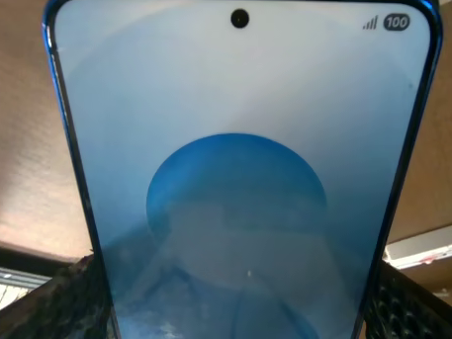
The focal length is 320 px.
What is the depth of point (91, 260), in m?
0.084
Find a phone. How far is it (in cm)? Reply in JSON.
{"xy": [243, 91], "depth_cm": 6.5}
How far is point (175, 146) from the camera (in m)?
0.071
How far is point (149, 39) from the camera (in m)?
0.062
